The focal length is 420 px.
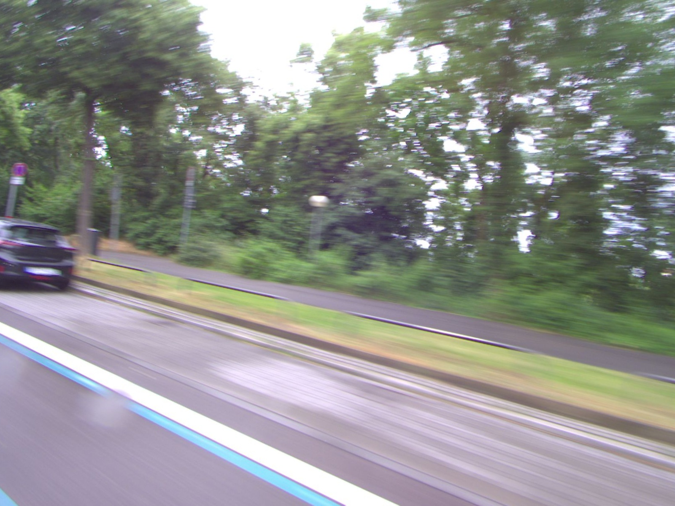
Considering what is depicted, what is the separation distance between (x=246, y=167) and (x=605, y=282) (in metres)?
19.8

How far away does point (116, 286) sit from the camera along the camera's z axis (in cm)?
993

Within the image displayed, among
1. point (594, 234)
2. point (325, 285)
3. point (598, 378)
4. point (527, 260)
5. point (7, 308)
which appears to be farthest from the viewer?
point (594, 234)

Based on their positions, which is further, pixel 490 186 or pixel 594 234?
pixel 594 234

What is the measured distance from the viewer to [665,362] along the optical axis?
7.91 metres

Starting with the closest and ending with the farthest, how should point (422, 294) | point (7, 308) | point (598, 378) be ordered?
point (598, 378) < point (7, 308) < point (422, 294)

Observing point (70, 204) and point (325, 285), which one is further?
point (70, 204)

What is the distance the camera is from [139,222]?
23.7 meters

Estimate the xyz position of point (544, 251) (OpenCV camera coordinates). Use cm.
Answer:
(1112, -5, 2187)

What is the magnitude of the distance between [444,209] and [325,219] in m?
14.6

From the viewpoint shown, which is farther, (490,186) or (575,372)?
(490,186)

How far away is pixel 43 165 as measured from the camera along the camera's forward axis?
3083 cm

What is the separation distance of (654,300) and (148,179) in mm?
26537

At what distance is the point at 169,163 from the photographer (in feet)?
78.7

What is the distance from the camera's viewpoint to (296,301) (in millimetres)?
11021

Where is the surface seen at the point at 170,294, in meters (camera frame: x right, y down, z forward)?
(-3.62, 0.88, 9.25)

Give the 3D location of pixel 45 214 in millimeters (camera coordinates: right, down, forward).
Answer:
(-17885, -2264, 26613)

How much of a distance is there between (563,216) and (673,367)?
42.1 feet

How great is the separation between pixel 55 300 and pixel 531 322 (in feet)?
35.3

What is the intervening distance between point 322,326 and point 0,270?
21.2 ft

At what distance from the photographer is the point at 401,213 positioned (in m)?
20.7

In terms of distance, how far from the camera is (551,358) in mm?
6977

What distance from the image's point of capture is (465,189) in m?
30.5
